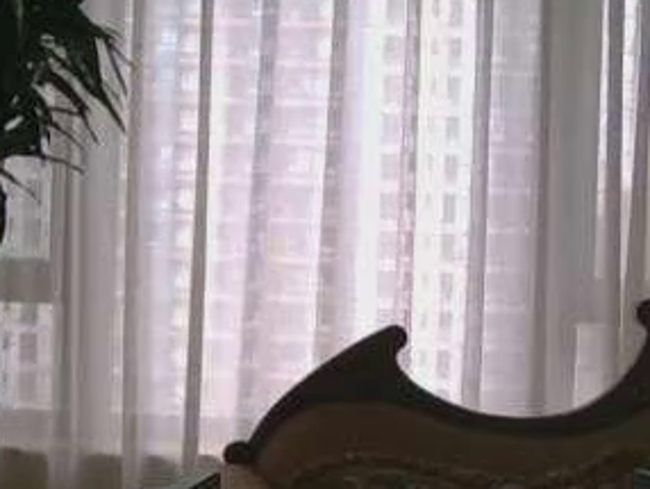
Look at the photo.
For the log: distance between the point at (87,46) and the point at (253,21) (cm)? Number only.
69.6
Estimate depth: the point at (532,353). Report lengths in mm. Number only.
2423
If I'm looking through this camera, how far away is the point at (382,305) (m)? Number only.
2.443
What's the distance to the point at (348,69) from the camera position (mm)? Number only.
2477
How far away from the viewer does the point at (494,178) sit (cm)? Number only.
244.8
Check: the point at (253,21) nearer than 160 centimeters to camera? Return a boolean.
false
